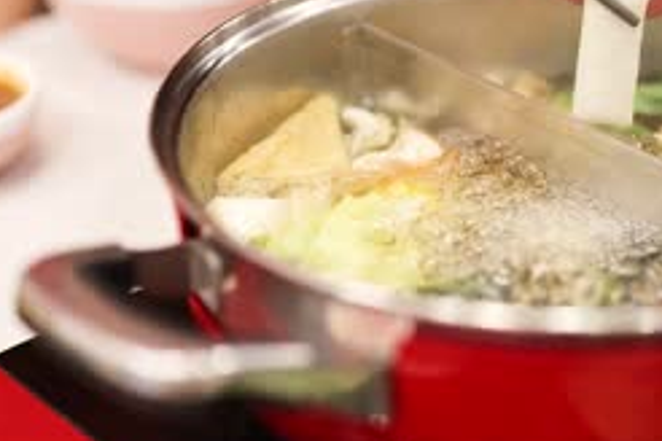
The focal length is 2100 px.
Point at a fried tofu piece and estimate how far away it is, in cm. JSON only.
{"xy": [291, 154], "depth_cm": 73.0}
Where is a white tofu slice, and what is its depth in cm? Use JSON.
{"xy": [609, 55], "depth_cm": 71.8}
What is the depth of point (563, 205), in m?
0.690
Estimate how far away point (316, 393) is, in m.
0.587
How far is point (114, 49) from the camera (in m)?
0.904
